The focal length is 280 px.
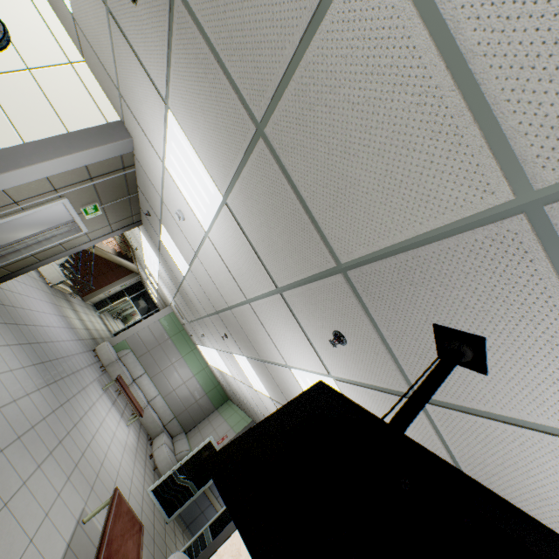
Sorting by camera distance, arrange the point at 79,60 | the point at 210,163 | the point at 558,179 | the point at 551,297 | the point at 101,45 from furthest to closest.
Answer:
the point at 79,60 → the point at 101,45 → the point at 210,163 → the point at 551,297 → the point at 558,179

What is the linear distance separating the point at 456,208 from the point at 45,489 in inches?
225

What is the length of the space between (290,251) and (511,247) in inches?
54.8

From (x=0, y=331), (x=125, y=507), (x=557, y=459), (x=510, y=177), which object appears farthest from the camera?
(x=0, y=331)

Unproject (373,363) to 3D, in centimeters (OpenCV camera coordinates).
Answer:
(69, 62, 206)

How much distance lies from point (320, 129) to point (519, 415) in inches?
65.4

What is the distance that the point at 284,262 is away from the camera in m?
2.33

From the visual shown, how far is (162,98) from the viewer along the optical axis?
2.59 meters

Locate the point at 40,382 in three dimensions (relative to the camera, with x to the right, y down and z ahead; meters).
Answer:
(-4.72, 2.03, 5.52)

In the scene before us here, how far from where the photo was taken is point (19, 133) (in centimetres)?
343

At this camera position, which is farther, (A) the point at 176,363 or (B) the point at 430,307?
(A) the point at 176,363

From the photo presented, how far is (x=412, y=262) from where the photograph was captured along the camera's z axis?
135 cm

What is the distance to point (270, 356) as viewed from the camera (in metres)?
4.07

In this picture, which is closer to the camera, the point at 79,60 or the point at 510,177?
the point at 510,177

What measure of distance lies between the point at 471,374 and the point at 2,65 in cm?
581

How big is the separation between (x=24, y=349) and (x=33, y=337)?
0.96 m

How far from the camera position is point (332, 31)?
1.10 m

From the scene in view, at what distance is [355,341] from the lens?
209cm

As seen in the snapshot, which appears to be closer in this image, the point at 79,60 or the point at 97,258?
the point at 79,60

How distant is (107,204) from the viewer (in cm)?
523

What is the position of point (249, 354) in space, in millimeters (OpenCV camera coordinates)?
(-544, 1347, 5043)

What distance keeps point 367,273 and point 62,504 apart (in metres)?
5.37

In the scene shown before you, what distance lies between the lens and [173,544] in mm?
6836
